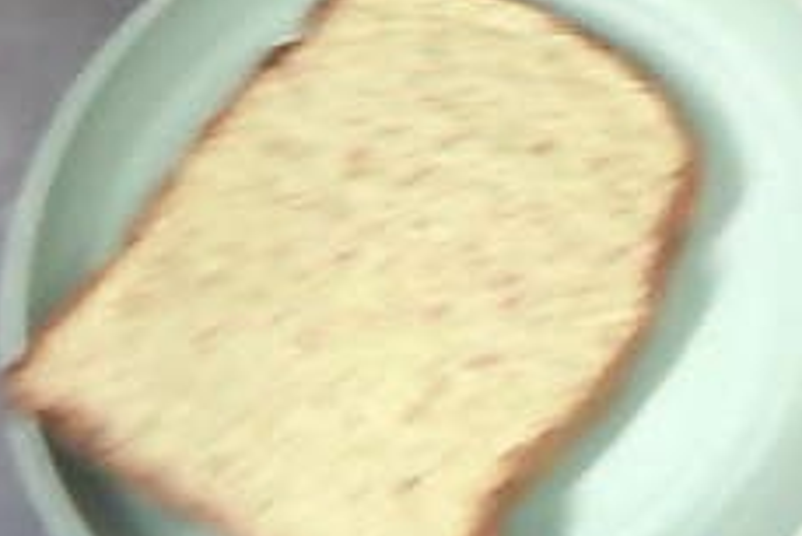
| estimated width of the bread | 10.9cm |
